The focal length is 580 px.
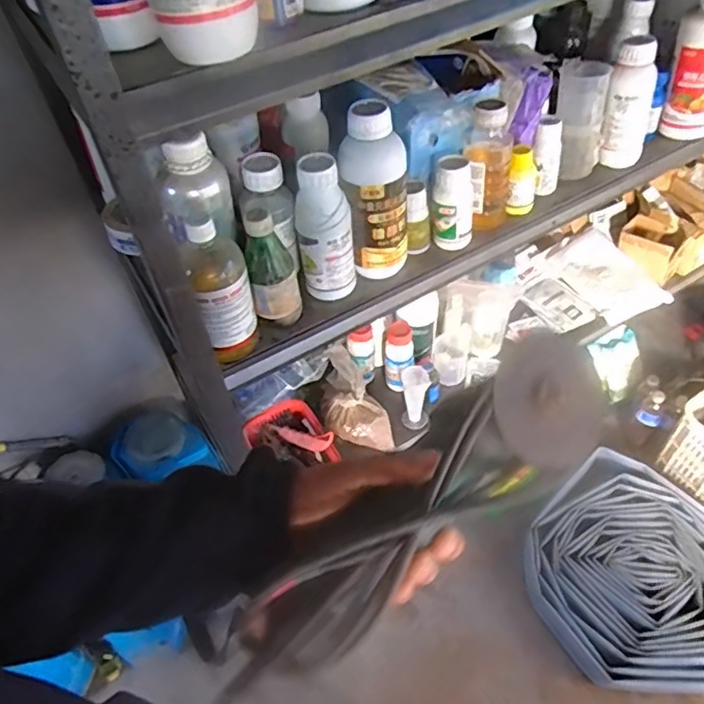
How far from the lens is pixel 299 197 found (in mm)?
732

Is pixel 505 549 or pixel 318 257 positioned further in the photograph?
pixel 505 549

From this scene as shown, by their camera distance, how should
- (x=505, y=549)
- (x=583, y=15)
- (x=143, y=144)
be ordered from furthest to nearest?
(x=505, y=549) → (x=583, y=15) → (x=143, y=144)

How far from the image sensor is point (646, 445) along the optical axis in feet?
5.49

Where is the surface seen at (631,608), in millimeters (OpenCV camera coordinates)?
(685, 628, 1435)

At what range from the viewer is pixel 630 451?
1.72 meters

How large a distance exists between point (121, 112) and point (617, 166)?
2.630 ft

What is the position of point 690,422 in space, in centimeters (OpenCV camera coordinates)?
(87.7, 18.3, 151.8)

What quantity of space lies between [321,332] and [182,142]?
0.980ft

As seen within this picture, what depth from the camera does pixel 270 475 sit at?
407 millimetres

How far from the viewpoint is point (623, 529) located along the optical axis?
60.33 inches

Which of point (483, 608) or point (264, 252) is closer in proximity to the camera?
point (264, 252)

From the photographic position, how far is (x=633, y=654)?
1383 millimetres

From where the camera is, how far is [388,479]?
39.1cm

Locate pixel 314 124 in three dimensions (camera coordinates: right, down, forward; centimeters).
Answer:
(-5.3, -32.4, 83.4)

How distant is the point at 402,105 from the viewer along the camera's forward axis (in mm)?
767

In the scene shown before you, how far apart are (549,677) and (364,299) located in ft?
3.70

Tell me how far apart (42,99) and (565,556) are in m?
1.53

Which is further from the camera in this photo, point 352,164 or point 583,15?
point 583,15

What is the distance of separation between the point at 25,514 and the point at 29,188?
2.922ft

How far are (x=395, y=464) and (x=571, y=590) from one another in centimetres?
132.7

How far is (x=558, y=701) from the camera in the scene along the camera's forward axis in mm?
1369

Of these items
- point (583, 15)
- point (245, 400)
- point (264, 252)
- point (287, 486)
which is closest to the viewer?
point (287, 486)
